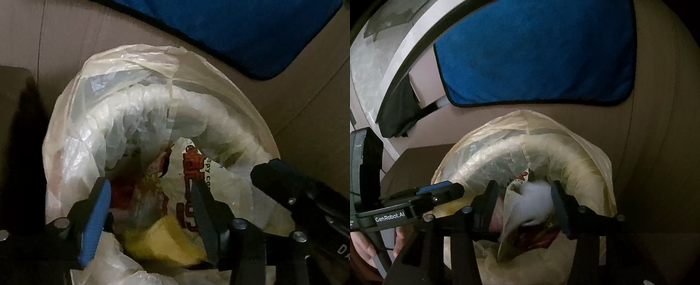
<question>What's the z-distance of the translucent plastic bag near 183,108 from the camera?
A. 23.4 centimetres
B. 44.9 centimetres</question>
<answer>A</answer>
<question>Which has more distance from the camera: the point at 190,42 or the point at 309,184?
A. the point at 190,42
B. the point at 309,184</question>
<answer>A</answer>
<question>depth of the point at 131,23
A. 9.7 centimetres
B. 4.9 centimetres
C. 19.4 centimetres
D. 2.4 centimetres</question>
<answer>C</answer>
